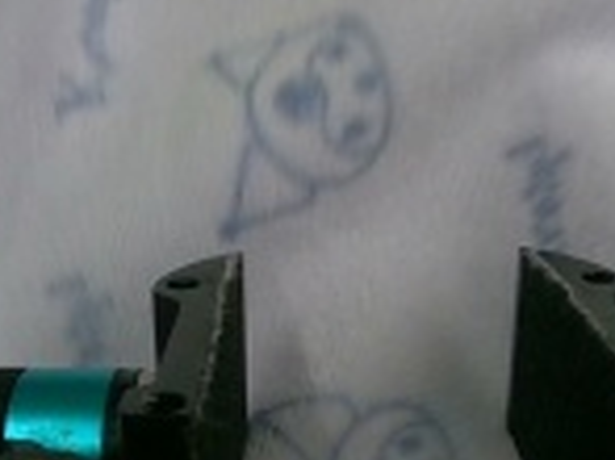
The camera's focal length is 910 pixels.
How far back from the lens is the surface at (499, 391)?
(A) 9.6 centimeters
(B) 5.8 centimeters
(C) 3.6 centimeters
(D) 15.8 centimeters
A
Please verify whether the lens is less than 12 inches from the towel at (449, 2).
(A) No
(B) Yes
B
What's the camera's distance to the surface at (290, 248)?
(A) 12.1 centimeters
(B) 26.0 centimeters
A
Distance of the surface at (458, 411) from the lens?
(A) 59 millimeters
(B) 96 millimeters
B
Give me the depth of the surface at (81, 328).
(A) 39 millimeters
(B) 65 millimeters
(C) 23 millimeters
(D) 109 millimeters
D
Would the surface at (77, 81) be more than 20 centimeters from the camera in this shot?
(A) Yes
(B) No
B
